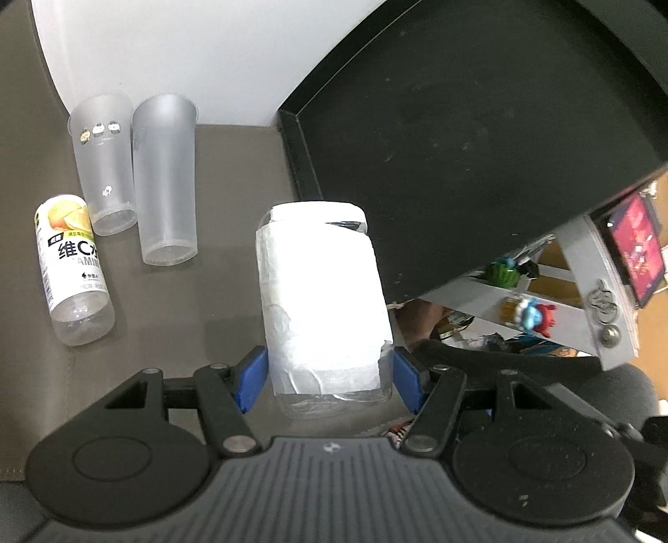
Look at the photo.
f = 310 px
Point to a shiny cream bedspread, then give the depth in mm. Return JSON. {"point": null, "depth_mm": null}
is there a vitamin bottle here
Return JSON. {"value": true}
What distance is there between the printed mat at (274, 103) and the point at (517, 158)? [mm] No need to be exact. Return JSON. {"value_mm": null}
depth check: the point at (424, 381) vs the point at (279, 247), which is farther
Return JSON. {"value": "point at (279, 247)"}
